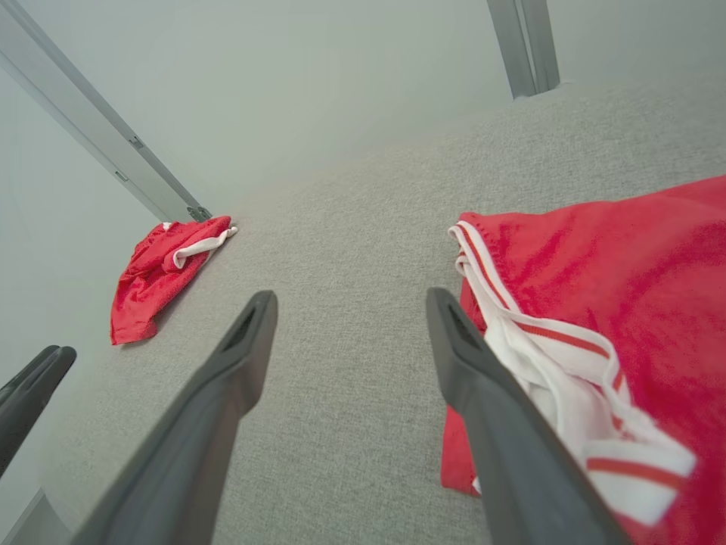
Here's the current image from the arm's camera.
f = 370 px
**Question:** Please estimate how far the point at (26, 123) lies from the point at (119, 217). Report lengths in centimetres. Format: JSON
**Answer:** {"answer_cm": 31.6}

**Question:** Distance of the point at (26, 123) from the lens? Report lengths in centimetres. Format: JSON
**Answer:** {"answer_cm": 87.0}

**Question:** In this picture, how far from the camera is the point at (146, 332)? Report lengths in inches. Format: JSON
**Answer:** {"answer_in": 16.3}

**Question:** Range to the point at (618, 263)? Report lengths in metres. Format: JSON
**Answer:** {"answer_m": 0.165}

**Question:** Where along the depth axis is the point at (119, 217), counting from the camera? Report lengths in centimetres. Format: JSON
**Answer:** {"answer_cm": 104.0}

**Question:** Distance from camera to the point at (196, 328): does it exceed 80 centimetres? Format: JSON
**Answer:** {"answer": false}

